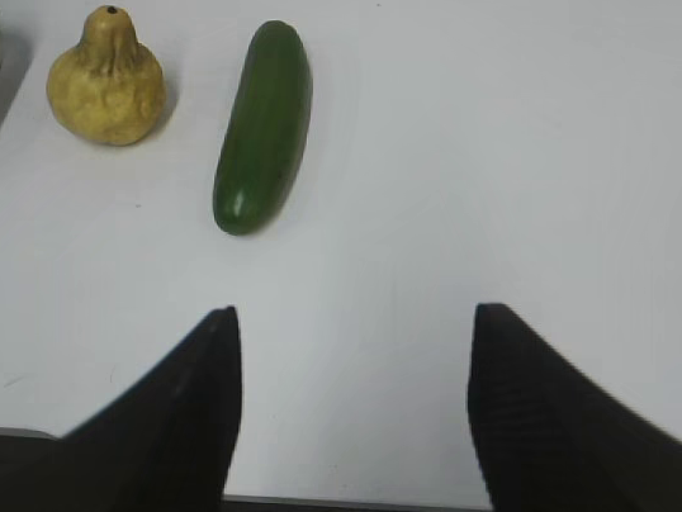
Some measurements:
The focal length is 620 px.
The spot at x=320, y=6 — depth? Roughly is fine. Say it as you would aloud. fifty-one centimetres
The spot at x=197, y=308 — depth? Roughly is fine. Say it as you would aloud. thirty-seven centimetres
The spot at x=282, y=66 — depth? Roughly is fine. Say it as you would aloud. forty-three centimetres
